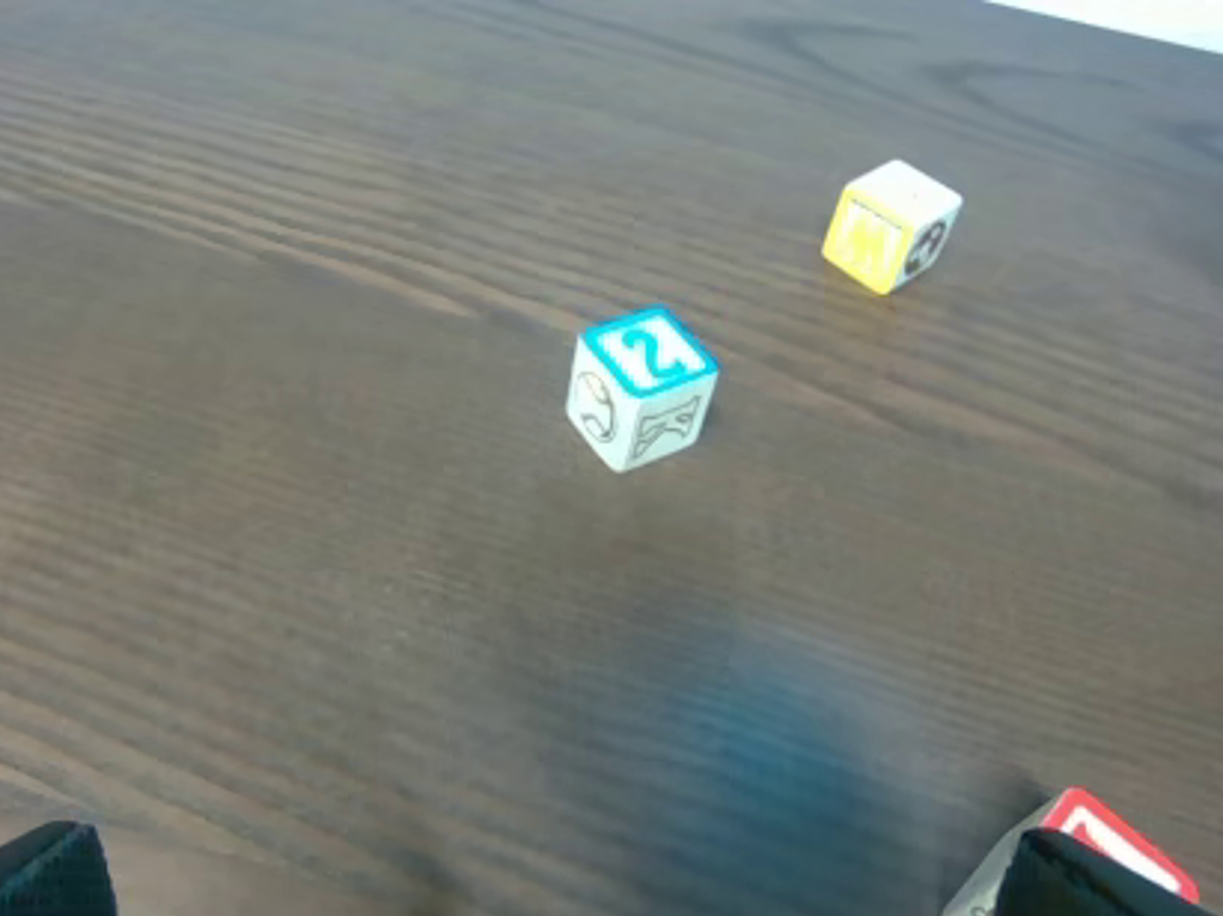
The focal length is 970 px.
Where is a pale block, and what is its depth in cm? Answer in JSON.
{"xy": [641, 367], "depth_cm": 26.0}
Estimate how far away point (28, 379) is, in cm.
27.7
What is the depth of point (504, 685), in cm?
23.3
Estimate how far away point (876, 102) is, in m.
0.428
